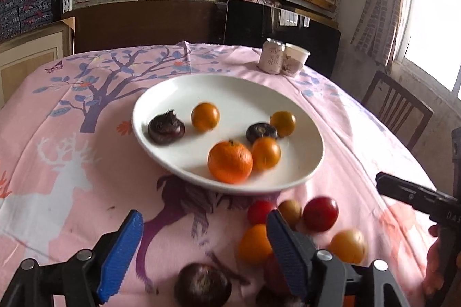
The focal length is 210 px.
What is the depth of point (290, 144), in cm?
28.3
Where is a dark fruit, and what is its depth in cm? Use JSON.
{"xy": [202, 287], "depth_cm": 13.1}
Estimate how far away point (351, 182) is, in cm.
25.0
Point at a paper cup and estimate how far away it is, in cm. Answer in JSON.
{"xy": [295, 57], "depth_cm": 48.5}
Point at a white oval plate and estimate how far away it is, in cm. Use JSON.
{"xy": [244, 103], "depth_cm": 34.9}
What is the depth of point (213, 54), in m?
0.56
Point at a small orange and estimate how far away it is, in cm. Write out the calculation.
Location: (230, 161)
Endpoints: (208, 158), (252, 165)
Size in pixels = √((252 − 208)² + (165 − 158)²) = 45 px
Real size ≈ 4.4 cm
Distance from the camera = focal length × real size / size in pixels = 210 × 4.4 / 45 = 20.5 cm
